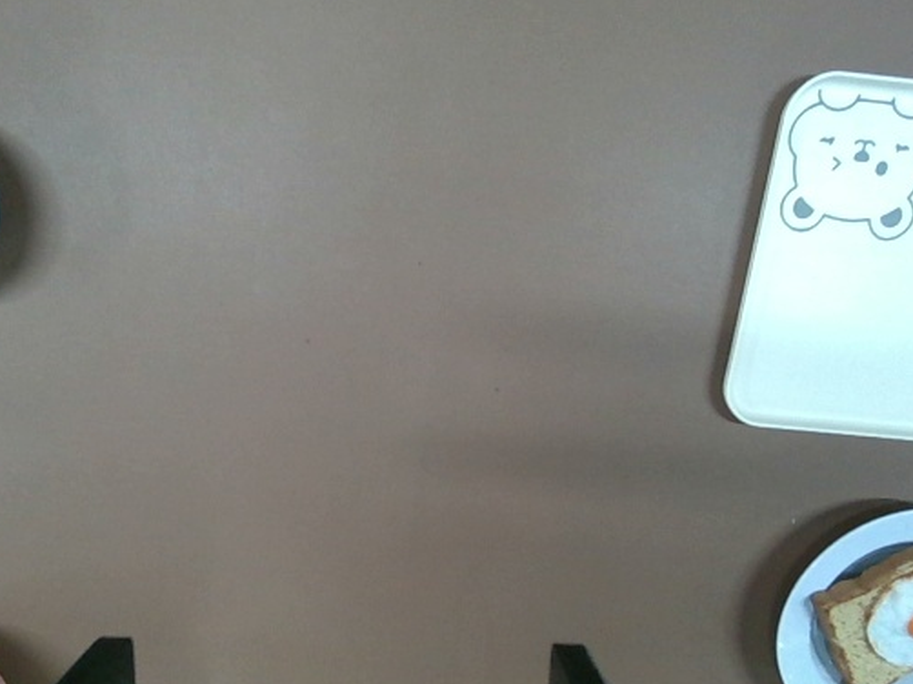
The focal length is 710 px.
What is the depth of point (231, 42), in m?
0.507
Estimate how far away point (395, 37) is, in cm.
50.7
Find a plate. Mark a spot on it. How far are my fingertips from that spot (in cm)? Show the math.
Where the fingertips would meet: at (343, 682), depth ≈ 16.4 cm
Plate: at (848, 344), depth ≈ 56.1 cm
Forward = object depth − fingertip depth = 56.1 − 16.4 = 39.7 cm
Right of the fingertips ≈ 38.0 cm
Down from the fingertips ≈ -11.9 cm
Straight-line distance = √(forward² + right² + down²) = √(39.7² + 38.0² + (-11.9)²) = 56.2 cm
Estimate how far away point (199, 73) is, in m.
0.512
